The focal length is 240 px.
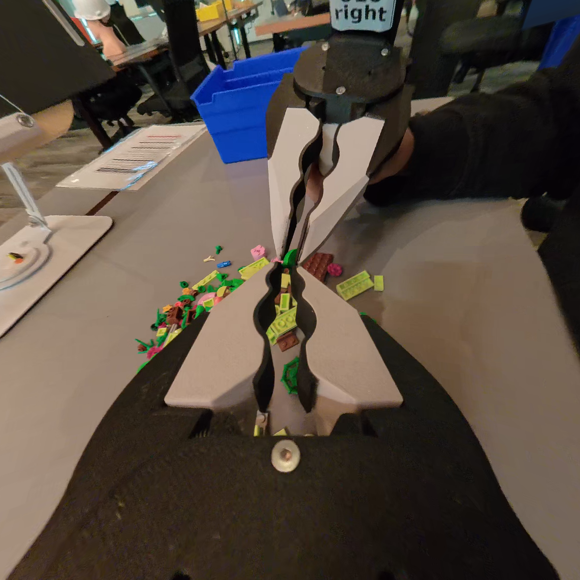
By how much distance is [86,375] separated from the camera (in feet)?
0.71

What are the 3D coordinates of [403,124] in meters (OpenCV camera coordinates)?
(0.069, -0.100, 0.147)

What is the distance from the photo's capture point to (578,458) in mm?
139

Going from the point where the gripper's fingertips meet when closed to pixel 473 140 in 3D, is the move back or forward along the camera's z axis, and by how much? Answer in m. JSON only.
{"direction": "forward", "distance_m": 0.090}

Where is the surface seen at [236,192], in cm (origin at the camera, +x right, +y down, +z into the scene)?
(-8.2, -15.0, 37.5)

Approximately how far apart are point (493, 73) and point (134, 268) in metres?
3.64

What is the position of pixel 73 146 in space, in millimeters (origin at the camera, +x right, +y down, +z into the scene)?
(-2608, -1726, 2936)

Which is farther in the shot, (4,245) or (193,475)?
(4,245)

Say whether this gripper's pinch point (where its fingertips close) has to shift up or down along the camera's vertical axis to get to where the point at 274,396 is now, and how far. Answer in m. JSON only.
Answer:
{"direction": "down", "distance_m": 0.095}

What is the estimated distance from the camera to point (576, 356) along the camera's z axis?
170 millimetres

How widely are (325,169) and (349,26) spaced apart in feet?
0.28

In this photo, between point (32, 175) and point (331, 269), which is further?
point (32, 175)

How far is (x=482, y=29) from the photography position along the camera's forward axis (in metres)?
1.34

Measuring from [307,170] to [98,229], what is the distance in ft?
1.15

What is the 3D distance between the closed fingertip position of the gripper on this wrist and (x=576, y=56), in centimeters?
33.1

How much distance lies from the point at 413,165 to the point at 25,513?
421 mm

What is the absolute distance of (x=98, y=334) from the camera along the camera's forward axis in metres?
0.24

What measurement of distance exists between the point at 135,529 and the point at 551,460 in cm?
21.0

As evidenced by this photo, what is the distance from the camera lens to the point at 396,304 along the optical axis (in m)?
0.22

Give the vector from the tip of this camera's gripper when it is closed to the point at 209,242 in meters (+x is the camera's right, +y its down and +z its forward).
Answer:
(-0.102, -0.045, 0.156)

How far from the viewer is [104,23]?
6.256ft

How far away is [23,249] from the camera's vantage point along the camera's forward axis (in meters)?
0.34

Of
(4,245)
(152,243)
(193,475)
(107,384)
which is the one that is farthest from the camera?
(4,245)

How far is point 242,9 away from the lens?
9.856 feet

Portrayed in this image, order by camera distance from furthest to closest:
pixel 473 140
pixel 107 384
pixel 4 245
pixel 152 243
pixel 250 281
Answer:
1. pixel 4 245
2. pixel 152 243
3. pixel 473 140
4. pixel 107 384
5. pixel 250 281

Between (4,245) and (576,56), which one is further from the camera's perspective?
(4,245)

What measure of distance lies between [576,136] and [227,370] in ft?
1.22
